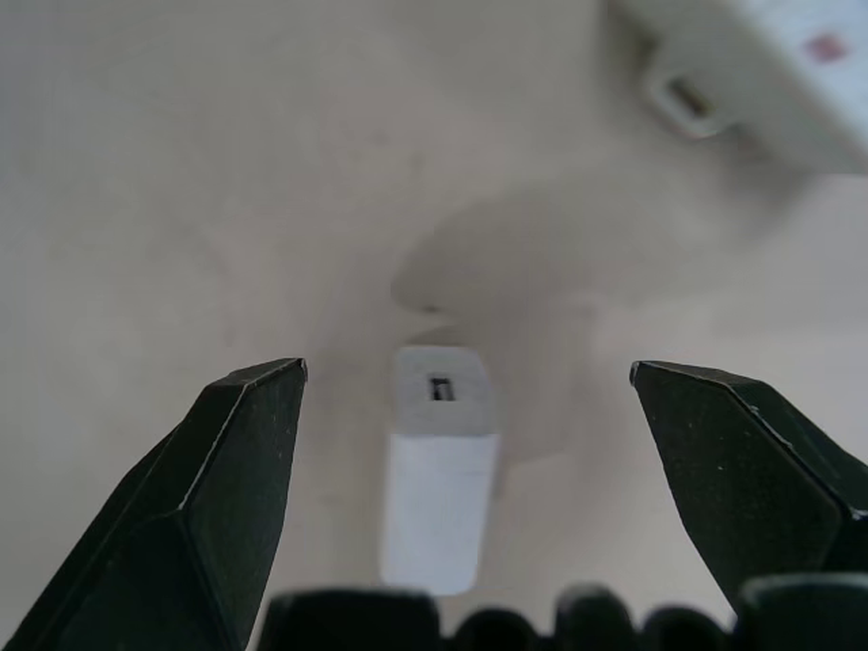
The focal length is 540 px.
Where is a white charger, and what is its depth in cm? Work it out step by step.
Pixel: (437, 469)
Edge pixels: (387, 466), (493, 475)
Apparent size = √((493 − 387)² + (475 − 466)²) = 106 px
True size ≈ 2.2 cm
Depth = focal length × true size ÷ apparent size = 540 × 2.2 ÷ 106 = 11.2 cm
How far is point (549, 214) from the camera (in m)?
0.124
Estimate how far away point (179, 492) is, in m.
0.060
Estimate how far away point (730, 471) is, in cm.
7.4
